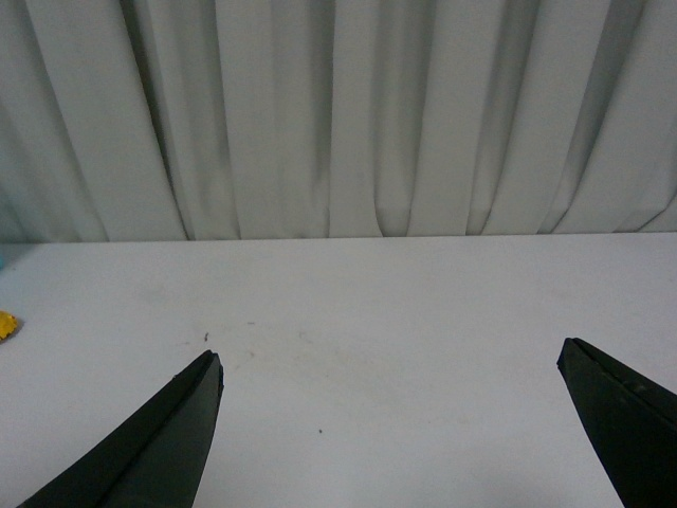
lens-to-point (394,334) distance: 19 in
farther from camera (point (395,413) vs point (418,223)): Point (418,223)
more remote of point (200,201) and point (162,429): Point (200,201)
point (428,448) distance from viewpoint: 14 in
depth at point (260,329): 19 in
distance point (260,329) to point (162,429): 17 in
point (200,201)–point (395,413) distance: 16 in
